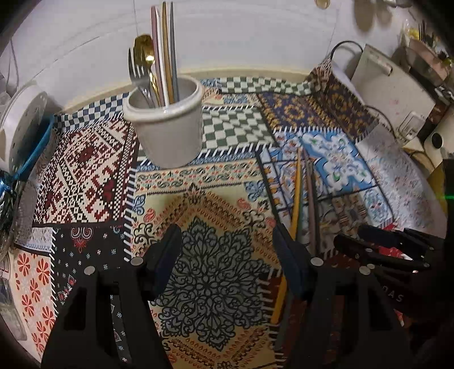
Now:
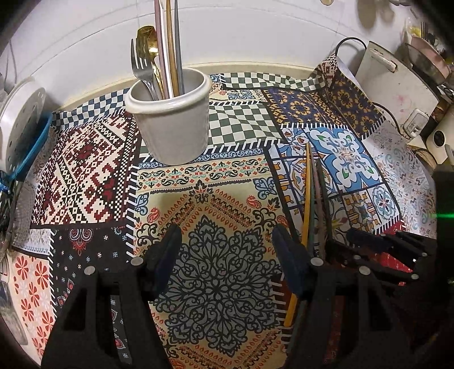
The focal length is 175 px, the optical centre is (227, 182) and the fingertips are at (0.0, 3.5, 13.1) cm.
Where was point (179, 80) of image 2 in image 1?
[174, 88]
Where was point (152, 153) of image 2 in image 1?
[149, 157]
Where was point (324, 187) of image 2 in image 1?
[313, 190]
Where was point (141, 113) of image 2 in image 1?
[138, 121]
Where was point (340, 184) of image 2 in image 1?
[331, 187]
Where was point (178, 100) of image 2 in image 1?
[173, 107]
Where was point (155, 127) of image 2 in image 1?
[151, 133]
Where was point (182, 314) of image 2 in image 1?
[174, 308]
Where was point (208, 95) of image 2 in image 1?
[201, 102]
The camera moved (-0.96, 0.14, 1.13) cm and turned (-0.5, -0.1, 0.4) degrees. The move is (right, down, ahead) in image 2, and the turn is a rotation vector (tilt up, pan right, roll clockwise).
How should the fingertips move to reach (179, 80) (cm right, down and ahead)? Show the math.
Same point in image 1: (174, 88)
Lens distortion: too large to triangulate
Depth by eye: about 17.5 cm
Right of the camera: about -5.6 cm
Down from the camera: about -12.0 cm
Offset = (right, down, depth) - fingertips = (-5.6, -12.0, 17.5) - (0.0, 3.5, 13.1) = (-5.6, -15.5, 4.4) cm
Between the fingers? no
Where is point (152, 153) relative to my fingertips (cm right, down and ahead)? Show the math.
Same point in image 1: (149, 157)
Lens distortion: small
Without the rotation = (149, 157) rotated by (0.5, 0.1, -0.4) degrees = (149, 156)
Parallax in x = 149 - 152 = -3 px, too small to triangulate
Depth by eye: about 19.7 cm
Right of the camera: about -9.1 cm
Down from the camera: about -3.6 cm
Offset = (right, down, depth) - fingertips = (-9.1, -3.6, 19.7) - (0.0, 3.5, 13.1) = (-9.1, -7.1, 6.6) cm
Between the fingers? no
